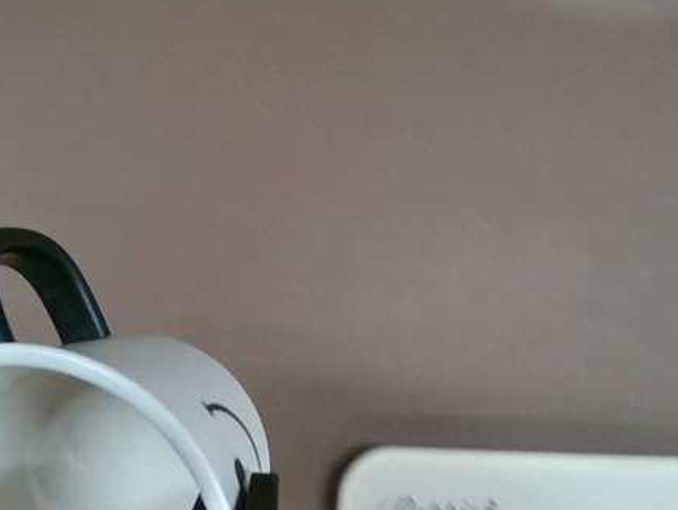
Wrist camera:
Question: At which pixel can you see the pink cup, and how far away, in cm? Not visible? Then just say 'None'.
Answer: None

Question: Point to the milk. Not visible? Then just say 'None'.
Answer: None

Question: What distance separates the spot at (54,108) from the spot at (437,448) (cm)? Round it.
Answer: About 34 centimeters

